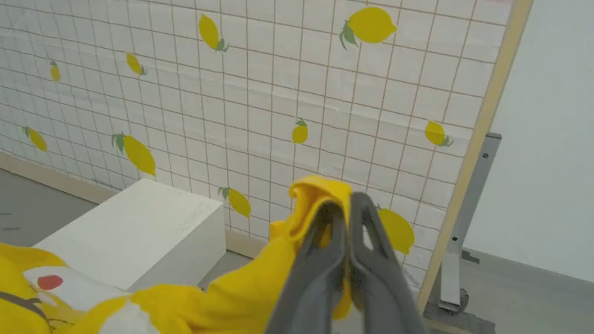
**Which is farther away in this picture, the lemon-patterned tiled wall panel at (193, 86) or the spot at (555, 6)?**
the lemon-patterned tiled wall panel at (193, 86)

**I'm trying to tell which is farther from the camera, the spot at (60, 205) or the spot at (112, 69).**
the spot at (60, 205)

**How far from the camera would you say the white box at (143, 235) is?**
roughly 73 centimeters

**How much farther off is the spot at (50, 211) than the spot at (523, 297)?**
roughly 21 centimeters

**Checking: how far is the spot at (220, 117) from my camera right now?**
roughly 73 centimeters

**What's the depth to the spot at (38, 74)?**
roughly 88 centimeters

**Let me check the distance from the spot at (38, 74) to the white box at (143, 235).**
roughly 48 centimeters

